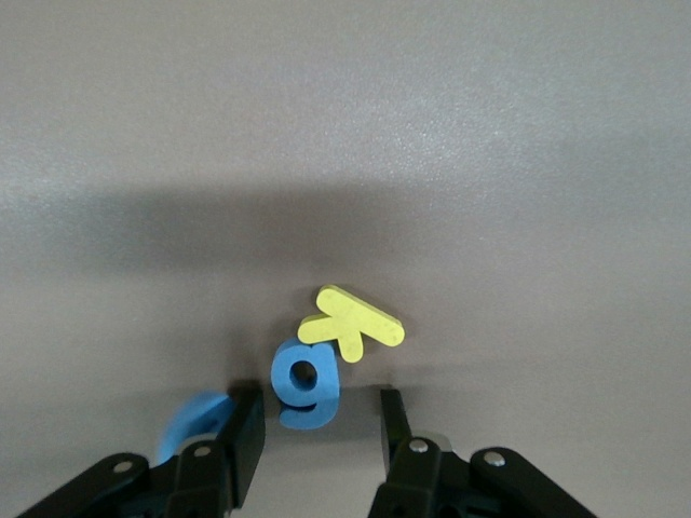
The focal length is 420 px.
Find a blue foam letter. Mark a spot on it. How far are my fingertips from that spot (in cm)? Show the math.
Where the fingertips would meet: at (320, 412), depth ≈ 16.4 cm
Blue foam letter: at (310, 404), depth ≈ 14.7 cm
Ahead = object depth − fingertip depth = 14.7 − 16.4 = -1.7 cm
Right of the fingertips ≈ -0.2 cm
Down from the fingertips ≈ -0.9 cm
Total distance = √(ahead² + right² + down²) = √((-1.7)² + (-0.2)² + (-0.9)²) = 1.9 cm
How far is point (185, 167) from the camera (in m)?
0.139
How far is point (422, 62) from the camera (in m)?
0.133
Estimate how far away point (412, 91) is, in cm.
13.5
